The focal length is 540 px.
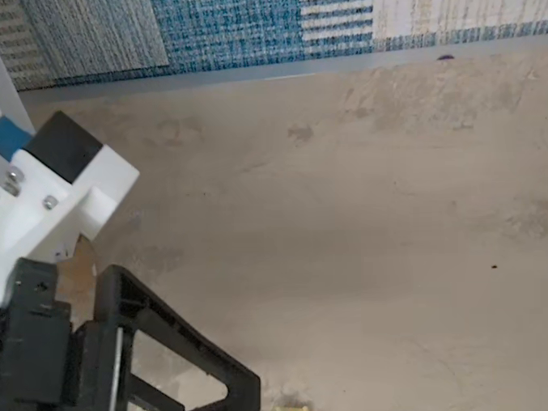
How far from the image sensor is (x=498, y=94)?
0.505 metres

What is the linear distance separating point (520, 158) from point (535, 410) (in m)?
0.197

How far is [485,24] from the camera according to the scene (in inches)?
22.21

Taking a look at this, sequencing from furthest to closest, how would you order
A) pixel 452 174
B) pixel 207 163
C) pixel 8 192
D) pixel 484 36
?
pixel 484 36, pixel 207 163, pixel 452 174, pixel 8 192

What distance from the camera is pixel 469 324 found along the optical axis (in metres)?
0.389

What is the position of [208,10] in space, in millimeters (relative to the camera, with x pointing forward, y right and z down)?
(554, -66, -174)

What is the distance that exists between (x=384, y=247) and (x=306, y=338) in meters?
0.094

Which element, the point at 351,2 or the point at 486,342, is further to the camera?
the point at 351,2

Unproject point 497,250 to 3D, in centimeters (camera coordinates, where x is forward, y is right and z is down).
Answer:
(42.0, 16.8, 3.4)

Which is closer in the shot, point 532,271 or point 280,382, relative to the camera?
point 280,382

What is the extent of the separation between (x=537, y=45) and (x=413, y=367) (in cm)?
33.4

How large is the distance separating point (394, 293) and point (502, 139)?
0.165 metres

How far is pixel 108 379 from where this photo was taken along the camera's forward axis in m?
0.176

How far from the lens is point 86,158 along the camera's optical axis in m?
0.248

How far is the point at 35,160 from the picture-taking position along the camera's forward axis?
237 millimetres

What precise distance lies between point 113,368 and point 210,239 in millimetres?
278

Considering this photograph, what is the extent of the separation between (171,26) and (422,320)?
36.5cm

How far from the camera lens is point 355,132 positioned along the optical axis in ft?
1.646

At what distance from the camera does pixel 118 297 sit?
19.2 cm

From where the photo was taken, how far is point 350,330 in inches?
15.63

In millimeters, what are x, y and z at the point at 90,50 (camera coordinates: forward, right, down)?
(586, -195, -149)

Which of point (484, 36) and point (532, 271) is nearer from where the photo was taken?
point (532, 271)

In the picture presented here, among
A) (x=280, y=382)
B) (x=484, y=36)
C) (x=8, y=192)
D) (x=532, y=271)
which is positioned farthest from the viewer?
(x=484, y=36)
